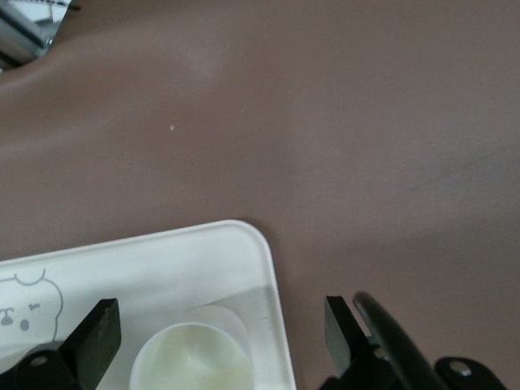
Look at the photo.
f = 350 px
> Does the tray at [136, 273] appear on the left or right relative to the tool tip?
left
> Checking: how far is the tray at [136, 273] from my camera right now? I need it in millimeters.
around 294 mm
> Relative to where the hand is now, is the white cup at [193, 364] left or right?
left
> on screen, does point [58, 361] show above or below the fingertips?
below
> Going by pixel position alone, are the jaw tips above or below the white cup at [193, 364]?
above
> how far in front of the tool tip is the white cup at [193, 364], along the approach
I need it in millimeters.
around 108 mm
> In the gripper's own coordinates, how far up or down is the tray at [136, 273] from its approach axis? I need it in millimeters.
38 mm down
